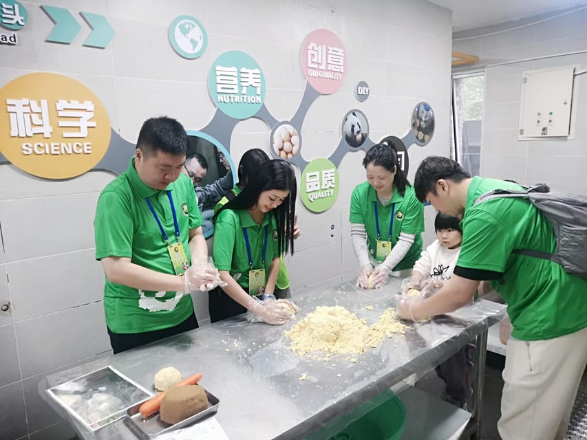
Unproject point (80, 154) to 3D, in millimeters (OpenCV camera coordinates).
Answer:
(-1038, -321, 2059)

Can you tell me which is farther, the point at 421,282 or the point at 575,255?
the point at 421,282

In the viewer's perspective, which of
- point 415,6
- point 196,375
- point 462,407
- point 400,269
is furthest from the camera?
point 415,6

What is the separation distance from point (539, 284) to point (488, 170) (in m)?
3.73

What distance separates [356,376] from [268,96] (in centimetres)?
196

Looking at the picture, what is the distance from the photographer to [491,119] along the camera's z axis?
4.75 m

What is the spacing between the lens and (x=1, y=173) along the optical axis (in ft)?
6.10

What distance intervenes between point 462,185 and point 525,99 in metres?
3.45

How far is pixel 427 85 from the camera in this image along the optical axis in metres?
3.94

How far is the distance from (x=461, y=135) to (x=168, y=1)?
3775 millimetres

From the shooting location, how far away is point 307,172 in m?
3.09

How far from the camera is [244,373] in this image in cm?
144

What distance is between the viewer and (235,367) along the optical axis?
148cm

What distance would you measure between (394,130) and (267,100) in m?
1.38

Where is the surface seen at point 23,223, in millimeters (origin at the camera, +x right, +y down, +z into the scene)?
(-1248, 14, 1946)

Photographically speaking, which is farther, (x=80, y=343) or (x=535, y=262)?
(x=80, y=343)

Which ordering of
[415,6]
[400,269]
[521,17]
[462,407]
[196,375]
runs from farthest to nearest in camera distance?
[521,17] > [415,6] > [400,269] > [462,407] > [196,375]

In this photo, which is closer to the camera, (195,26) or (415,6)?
(195,26)

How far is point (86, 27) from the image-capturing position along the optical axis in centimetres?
202

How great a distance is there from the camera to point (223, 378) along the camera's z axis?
1415mm

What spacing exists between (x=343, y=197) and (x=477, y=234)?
77.8 inches

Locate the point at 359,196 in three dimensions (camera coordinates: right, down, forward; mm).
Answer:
(406, -142, 2590)

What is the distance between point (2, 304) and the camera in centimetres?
194
